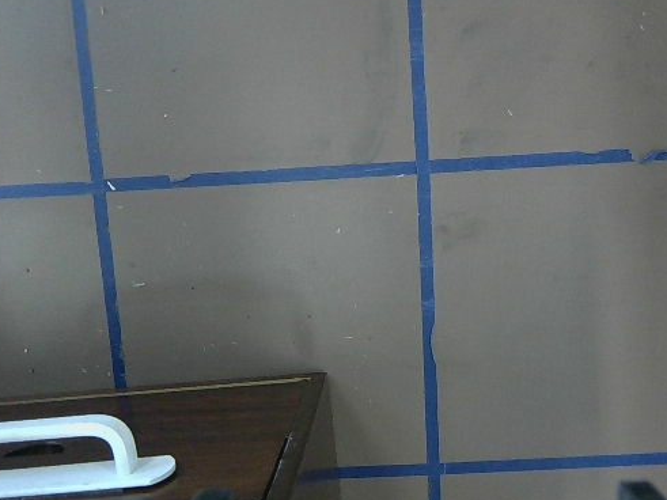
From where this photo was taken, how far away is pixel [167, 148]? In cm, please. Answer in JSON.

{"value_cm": 48.3}

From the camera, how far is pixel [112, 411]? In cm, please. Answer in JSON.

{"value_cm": 45.8}

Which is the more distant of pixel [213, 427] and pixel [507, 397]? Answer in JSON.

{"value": "pixel [507, 397]"}

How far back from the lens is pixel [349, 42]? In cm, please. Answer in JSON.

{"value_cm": 46.3}

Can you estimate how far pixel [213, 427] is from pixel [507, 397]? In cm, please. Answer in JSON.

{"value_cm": 22.8}

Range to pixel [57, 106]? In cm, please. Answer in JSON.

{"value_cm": 48.5}

